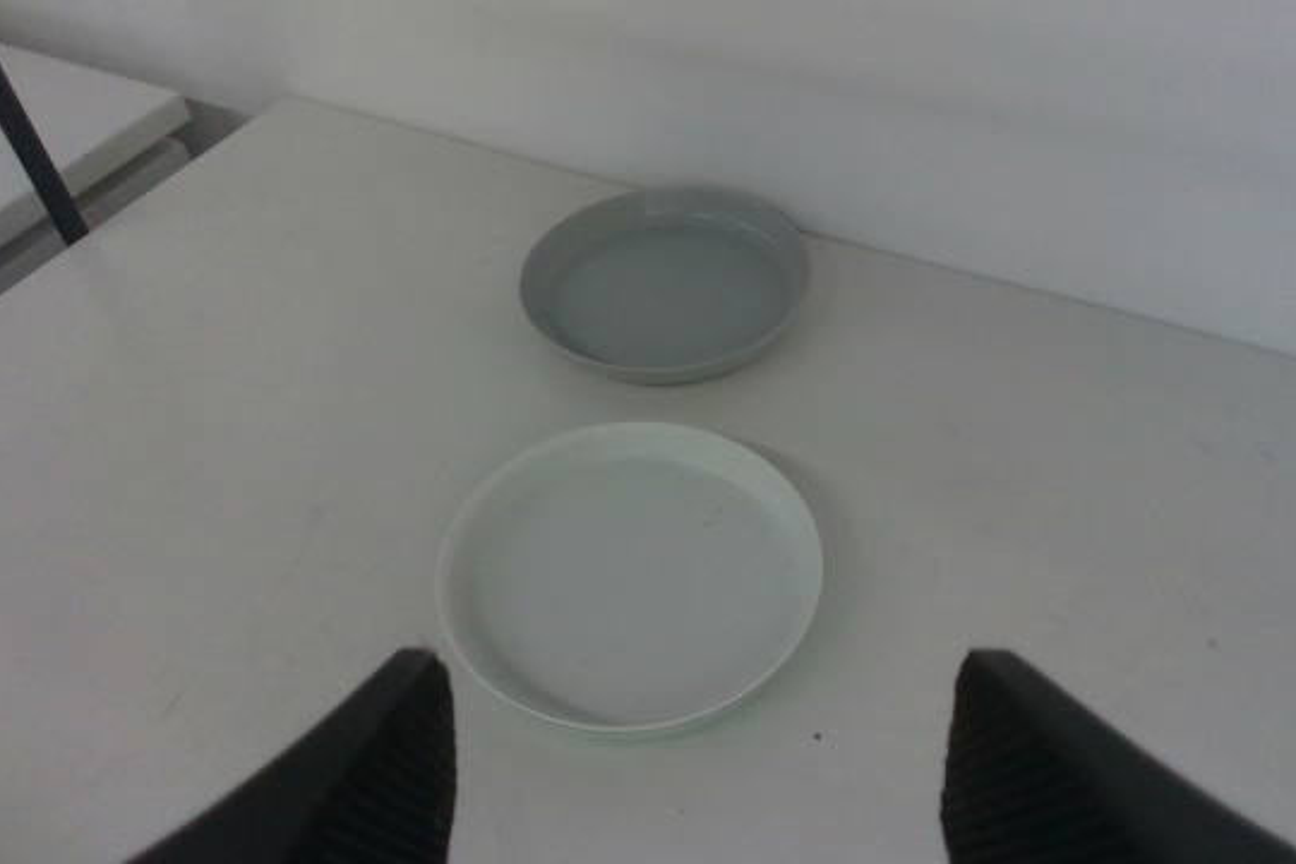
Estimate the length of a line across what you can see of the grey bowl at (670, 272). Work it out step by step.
Actual size ≈ 18.0 cm
Edges: (522, 285), (805, 285)
Size in pixels = 805 − 522 = 283 px
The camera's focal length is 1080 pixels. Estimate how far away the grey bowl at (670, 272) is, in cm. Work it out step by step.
Depth = focal length × actual size / size in pixels = 1080 × 18.0 / 283 = 68.7 cm
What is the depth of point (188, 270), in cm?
75.3
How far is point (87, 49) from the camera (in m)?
1.042
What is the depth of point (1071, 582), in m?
0.520
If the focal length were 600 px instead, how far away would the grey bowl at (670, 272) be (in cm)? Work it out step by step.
Depth = focal length × actual size / size in pixels = 600 × 18.0 / 283 = 38.2 cm
